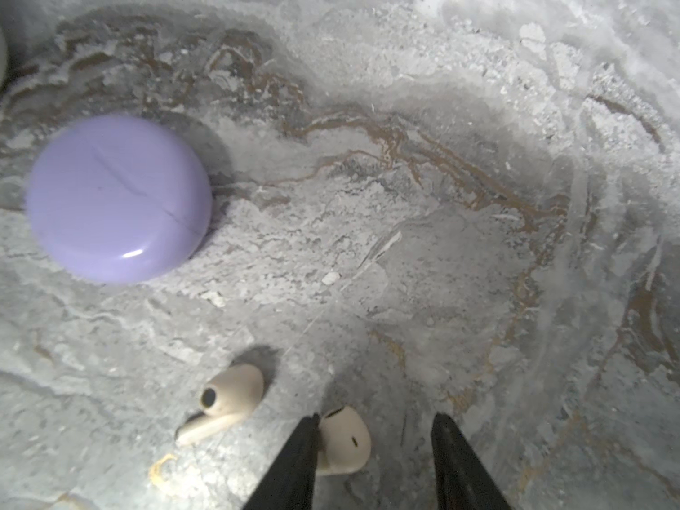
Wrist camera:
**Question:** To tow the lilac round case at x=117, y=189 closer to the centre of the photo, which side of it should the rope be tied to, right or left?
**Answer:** Right.

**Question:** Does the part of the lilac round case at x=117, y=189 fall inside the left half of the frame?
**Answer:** Yes.

